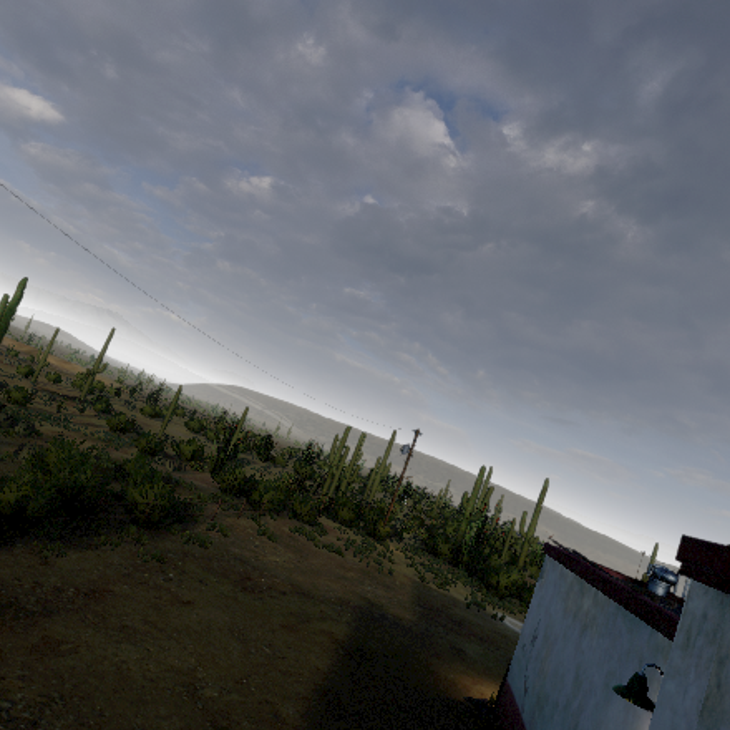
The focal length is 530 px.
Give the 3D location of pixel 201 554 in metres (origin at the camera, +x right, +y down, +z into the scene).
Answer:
(-5.40, 6.23, 17.01)

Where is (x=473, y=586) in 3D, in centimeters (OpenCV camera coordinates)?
(665, 1410, 3469)

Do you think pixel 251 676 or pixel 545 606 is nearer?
pixel 251 676

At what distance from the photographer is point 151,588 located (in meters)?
12.5

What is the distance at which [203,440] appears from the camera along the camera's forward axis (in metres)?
68.7

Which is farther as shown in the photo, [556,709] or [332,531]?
[332,531]

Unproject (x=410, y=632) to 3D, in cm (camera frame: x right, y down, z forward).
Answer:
(135, 861, 1737)

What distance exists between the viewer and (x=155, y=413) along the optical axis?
2753 inches

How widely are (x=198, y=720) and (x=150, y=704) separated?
78 centimetres

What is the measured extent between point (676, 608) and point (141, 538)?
541 inches

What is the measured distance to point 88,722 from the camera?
23.1 ft

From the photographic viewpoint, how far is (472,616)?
25313 millimetres

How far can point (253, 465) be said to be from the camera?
198 feet

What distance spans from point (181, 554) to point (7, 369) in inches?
2573

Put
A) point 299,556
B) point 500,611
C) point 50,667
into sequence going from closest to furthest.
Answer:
point 50,667
point 299,556
point 500,611

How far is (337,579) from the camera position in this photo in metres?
20.8

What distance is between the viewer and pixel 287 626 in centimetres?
1332

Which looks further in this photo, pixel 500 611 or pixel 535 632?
pixel 500 611

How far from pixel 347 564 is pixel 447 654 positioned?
898cm

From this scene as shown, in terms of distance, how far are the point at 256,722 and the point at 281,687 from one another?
1601 mm

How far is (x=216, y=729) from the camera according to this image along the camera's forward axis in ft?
26.6

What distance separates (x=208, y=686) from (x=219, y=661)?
969 mm

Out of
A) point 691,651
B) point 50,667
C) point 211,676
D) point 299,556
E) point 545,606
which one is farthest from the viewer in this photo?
point 299,556
